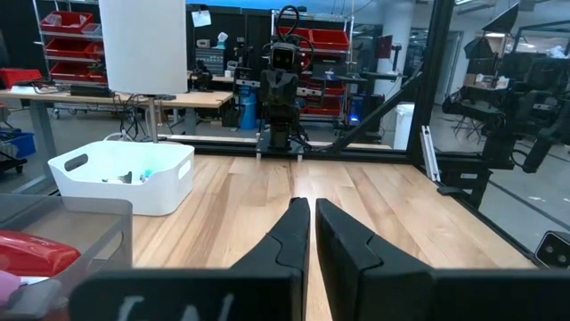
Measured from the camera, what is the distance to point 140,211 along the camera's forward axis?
0.453 m

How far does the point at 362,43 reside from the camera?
4293mm

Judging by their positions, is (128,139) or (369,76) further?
(369,76)

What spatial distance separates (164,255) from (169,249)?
0.044ft

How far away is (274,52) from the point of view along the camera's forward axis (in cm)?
57.2

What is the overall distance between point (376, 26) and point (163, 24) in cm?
454.8

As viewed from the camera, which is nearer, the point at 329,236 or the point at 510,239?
the point at 329,236

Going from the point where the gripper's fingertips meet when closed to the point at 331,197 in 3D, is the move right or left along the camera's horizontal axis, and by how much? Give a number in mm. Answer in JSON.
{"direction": "right", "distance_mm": 76}

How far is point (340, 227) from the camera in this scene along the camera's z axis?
3.14 inches

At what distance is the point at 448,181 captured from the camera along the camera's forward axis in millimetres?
780

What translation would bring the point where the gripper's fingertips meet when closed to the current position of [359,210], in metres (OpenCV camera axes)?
(0.119, 0.066, 0.408)

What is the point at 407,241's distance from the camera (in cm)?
43.3

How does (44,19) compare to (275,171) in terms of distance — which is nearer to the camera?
(275,171)

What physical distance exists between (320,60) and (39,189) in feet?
12.793

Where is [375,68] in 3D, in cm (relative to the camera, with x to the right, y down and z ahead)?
(131.8, -142.4, 430.3)

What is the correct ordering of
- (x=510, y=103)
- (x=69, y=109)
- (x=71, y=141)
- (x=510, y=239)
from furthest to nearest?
(x=69, y=109) → (x=71, y=141) → (x=510, y=103) → (x=510, y=239)

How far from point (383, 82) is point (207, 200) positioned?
4.252 m

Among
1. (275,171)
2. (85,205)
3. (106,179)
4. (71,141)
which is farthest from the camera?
(71,141)

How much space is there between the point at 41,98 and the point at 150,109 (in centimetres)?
193.8

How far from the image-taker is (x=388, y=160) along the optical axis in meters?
0.781

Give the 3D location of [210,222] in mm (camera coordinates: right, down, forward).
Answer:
(-120, 92, 452)

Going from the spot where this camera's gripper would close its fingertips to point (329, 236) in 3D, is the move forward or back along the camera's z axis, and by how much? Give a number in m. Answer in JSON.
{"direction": "back", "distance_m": 0.025}

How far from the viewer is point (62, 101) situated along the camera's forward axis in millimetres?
1950

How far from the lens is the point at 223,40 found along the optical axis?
4146 mm

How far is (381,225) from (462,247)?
119 millimetres

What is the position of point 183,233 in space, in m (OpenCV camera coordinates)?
(-0.153, 0.102, 0.421)

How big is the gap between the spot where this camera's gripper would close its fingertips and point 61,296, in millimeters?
252
